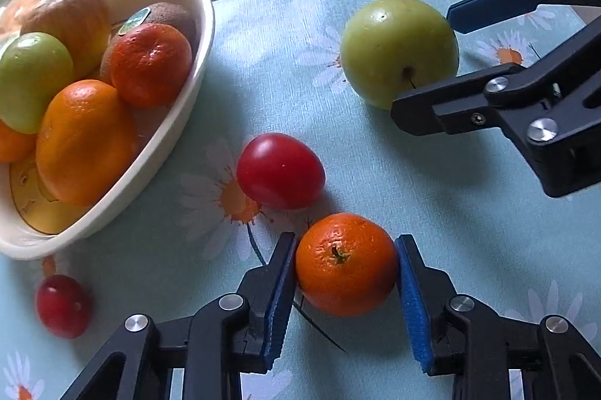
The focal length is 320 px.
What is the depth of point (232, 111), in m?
0.158
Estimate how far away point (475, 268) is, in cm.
12.4
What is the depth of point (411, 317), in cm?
8.4
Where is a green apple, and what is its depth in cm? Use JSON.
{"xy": [397, 44], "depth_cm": 12.5}
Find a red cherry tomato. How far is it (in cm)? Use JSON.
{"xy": [278, 172], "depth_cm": 11.9}
